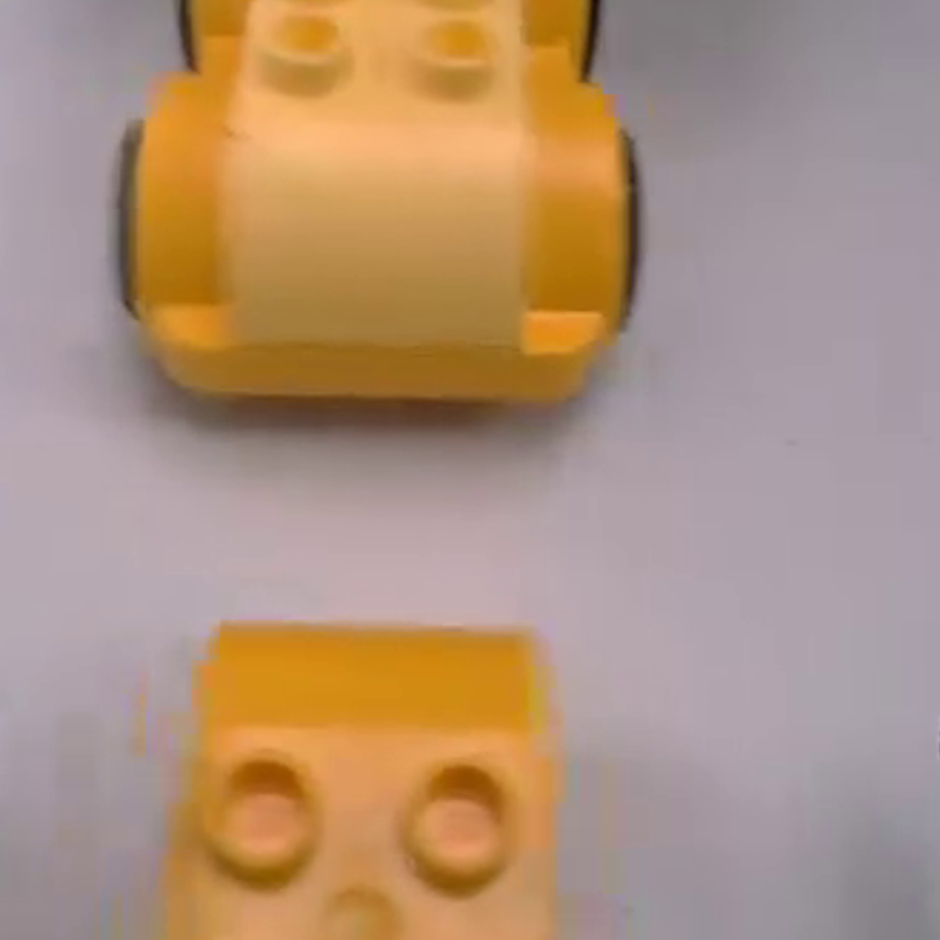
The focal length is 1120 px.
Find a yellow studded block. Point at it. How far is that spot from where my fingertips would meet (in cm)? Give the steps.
Where the fingertips would meet: pixel (450, 715), depth: about 9.5 cm
Yellow studded block: pixel (372, 770), depth: about 9.4 cm
Forward = object depth - fingertip depth = 9.4 - 9.5 = -0.1 cm
Right of the fingertips: about -0.7 cm
Down from the fingertips: about 0.4 cm
Straight-line distance = sqrt(forward^2 + right^2 + down^2) = sqrt((-0.1)^2 + (-0.7)^2 + 0.4^2) = 0.8 cm
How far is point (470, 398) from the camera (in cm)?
13.1
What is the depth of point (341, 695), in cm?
9.9
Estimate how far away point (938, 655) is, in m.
0.126
